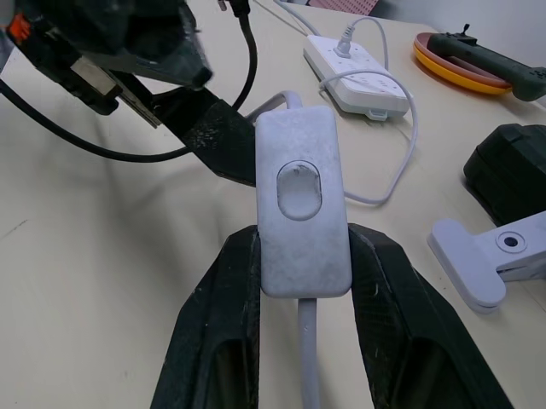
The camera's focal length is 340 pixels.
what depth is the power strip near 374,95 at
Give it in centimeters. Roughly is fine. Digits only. 36
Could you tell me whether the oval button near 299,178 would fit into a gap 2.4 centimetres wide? yes
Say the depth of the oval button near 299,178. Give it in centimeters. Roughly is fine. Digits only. 9
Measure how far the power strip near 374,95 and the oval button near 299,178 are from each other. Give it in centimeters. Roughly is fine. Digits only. 31
